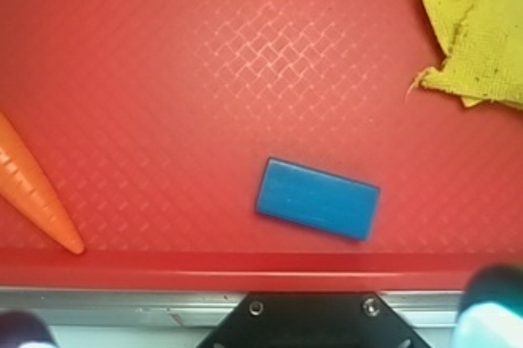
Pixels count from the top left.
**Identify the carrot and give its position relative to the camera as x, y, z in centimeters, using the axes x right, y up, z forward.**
(-13.0, -0.5, 26.0)

